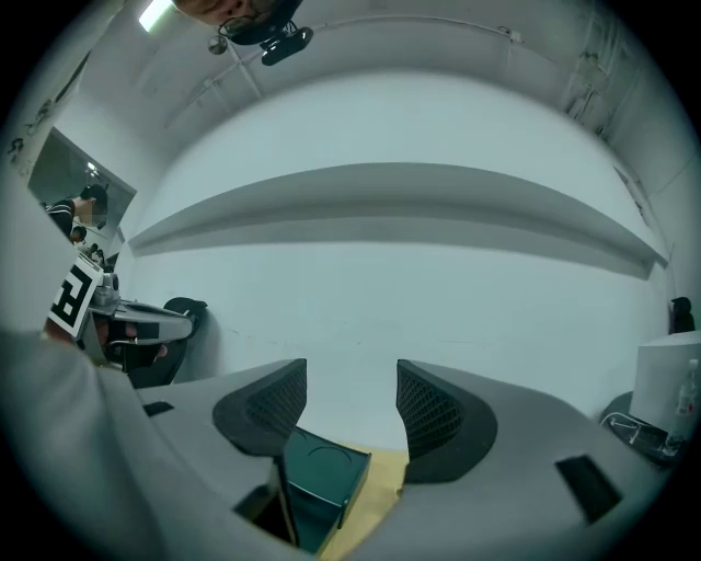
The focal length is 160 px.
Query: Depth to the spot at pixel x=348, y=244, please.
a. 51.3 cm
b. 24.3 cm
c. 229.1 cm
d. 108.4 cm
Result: a
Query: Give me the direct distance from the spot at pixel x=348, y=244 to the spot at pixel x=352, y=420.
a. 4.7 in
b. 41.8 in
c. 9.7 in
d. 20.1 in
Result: d
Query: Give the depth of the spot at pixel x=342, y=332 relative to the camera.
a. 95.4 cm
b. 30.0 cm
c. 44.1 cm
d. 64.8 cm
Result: c
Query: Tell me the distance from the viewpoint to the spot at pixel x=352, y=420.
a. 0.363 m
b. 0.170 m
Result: a
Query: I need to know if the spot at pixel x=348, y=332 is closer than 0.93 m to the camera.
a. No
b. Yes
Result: b
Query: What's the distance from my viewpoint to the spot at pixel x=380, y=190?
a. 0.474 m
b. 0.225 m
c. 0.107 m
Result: a
